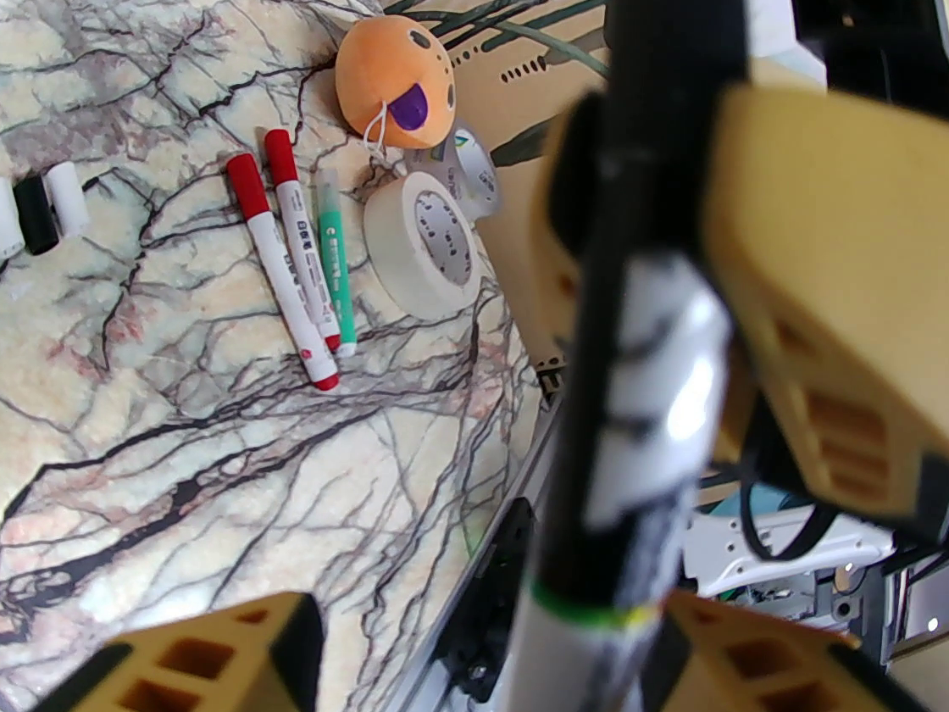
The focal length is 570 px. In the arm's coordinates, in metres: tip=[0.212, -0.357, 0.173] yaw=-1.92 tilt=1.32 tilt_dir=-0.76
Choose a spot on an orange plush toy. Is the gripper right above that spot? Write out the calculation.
Orange plush toy: pixel (396, 85)
Spot straight below the gripper: (96, 597)
Gap right in the image: about 0.057 m
Gap up in the image: about 0.349 m
Image right, in the arm's axes = (cos(yaw), sin(yaw)) = (cos(-1.92), sin(-1.92)) = (-0.342, -0.940)
Image up, in the arm's axes = (-sin(yaw), cos(yaw)) = (0.940, -0.342)
Move = gap right * image right + gap up * image up = 0.057 * (-0.342, -0.940) + 0.349 * (0.940, -0.342) = (0.309, -0.173) m
Goal = tip + move = (0.212, -0.357) + (0.309, -0.173) = (0.521, -0.530) m
Distance to move = sqrt(0.309^2 + (-0.173)^2) = 0.354 m
Lined up (within 0.02 m)? 0.354 >= 0.02, so no
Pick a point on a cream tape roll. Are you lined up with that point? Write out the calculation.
Cream tape roll: pixel (421, 241)
Spot straight below the gripper: (96, 597)
Gap right in the image: about 0.144 m
Gap up in the image: about 0.278 m
Image right, in the arm's axes = (cos(yaw), sin(yaw)) = (cos(-1.92), sin(-1.92)) = (-0.342, -0.940)
Image up, in the arm's axes = (-sin(yaw), cos(yaw)) = (0.940, -0.342)
Move = gap right * image right + gap up * image up = 0.144 * (-0.342, -0.940) + 0.278 * (0.940, -0.342) = (0.212, -0.230) m
Goal = tip + move = (0.212, -0.357) + (0.212, -0.230) = (0.424, -0.587) m
Distance to move = sqrt(0.212^2 + (-0.230)^2) = 0.313 m
Lined up (within 0.02 m)? 0.313 >= 0.02, so no
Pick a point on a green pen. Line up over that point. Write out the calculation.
Green pen: pixel (337, 271)
Spot straight below the gripper: (96, 597)
Gap right in the image: about 0.093 m
Gap up in the image: about 0.223 m
Image right, in the arm's axes = (cos(yaw), sin(yaw)) = (cos(-1.92), sin(-1.92)) = (-0.342, -0.940)
Image up, in the arm's axes = (-sin(yaw), cos(yaw)) = (0.940, -0.342)
Move = gap right * image right + gap up * image up = 0.093 * (-0.342, -0.940) + 0.223 * (0.940, -0.342) = (0.178, -0.164) m
Goal = tip + move = (0.212, -0.357) + (0.178, -0.164) = (0.390, -0.521) m
Distance to move = sqrt(0.178^2 + (-0.164)^2) = 0.242 m
Lined up already (within 0.02 m)? 0.242 >= 0.02, so no
